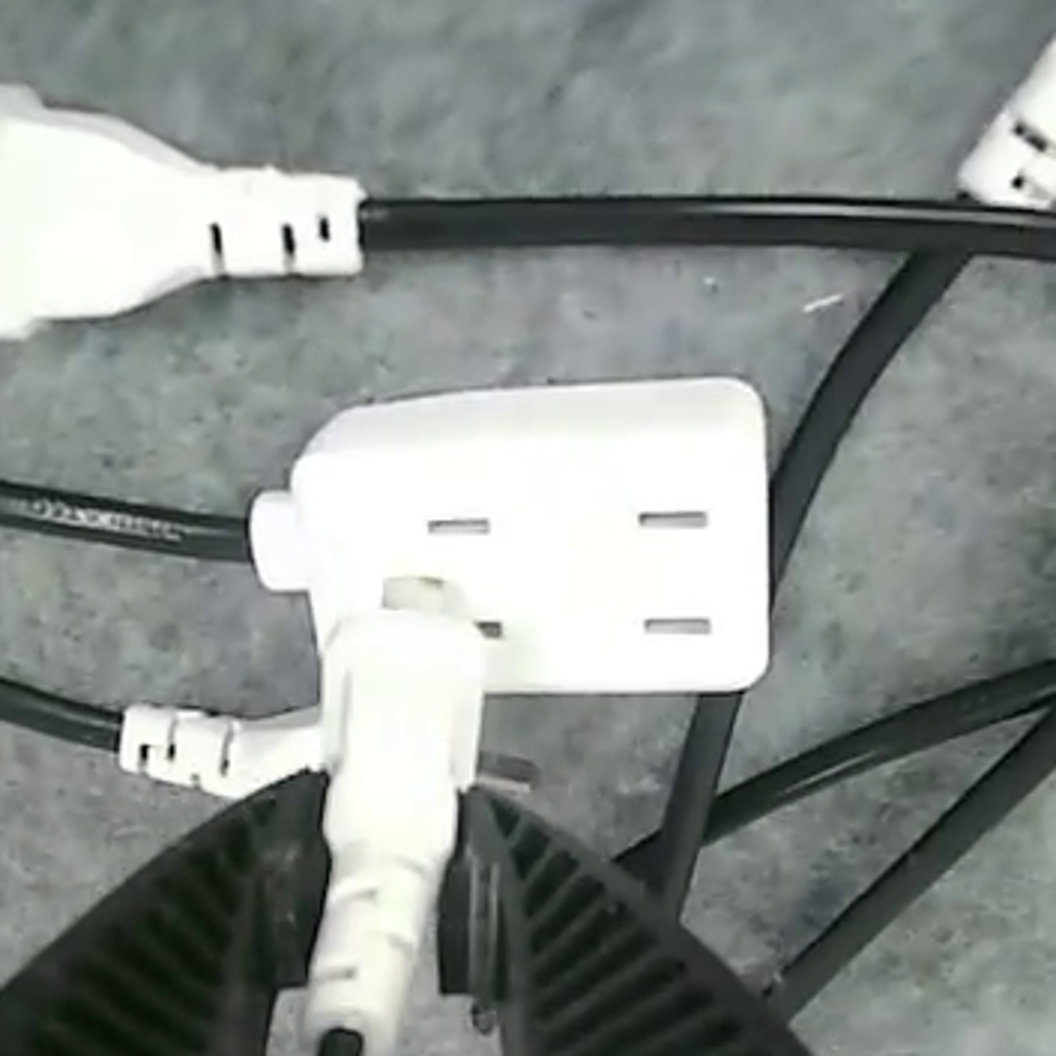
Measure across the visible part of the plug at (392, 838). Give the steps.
Actual size ≈ 1.2 cm
Endpoints: (325, 835), (454, 841)
Size in the image = √((454 - 325)² + (841 - 835)²) = 129 px
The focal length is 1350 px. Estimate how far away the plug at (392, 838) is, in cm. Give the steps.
Distance = focal length × actual size / size in the image = 1350 × 1.2 / 129 = 12.6 cm
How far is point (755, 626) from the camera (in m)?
0.149
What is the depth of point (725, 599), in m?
0.148
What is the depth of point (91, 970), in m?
0.101
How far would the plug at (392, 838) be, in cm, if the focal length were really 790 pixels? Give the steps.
Distance = focal length × actual size / size in the image = 790 × 1.2 / 129 = 7.3 cm
